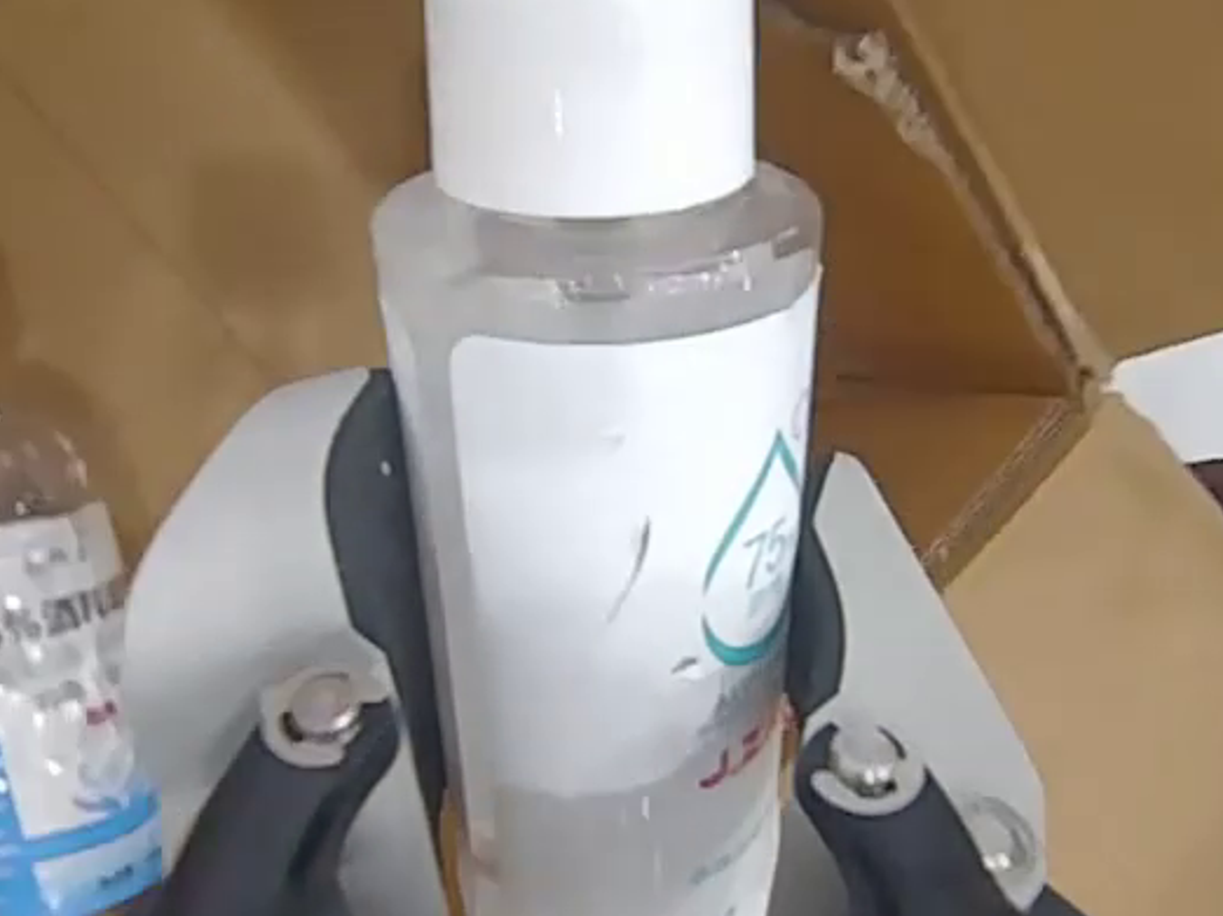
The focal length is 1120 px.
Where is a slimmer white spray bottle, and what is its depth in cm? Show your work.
Pixel: (591, 275)
Edge pixels: (381, 273), (818, 218)
Span in the image = √((818 − 381)² + (273 − 218)²) = 440 px
Actual span ≈ 4.1 cm
Depth = focal length × actual span ÷ span in the image = 1120 × 4.1 ÷ 440 = 10.4 cm
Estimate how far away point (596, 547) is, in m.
0.10
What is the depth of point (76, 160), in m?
0.29
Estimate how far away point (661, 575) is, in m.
0.11
